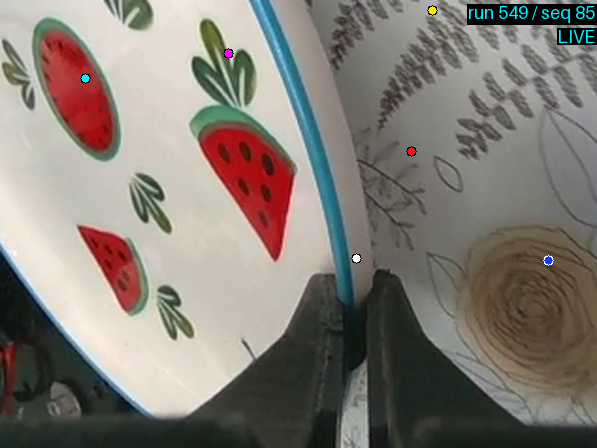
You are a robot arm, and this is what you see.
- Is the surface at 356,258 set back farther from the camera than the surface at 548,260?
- no
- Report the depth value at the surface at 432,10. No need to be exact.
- 15cm
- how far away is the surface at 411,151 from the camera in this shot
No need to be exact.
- 17cm
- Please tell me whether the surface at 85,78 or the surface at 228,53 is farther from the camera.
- the surface at 85,78
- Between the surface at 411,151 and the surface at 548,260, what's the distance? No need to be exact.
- 4cm
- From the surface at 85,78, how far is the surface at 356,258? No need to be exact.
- 11cm
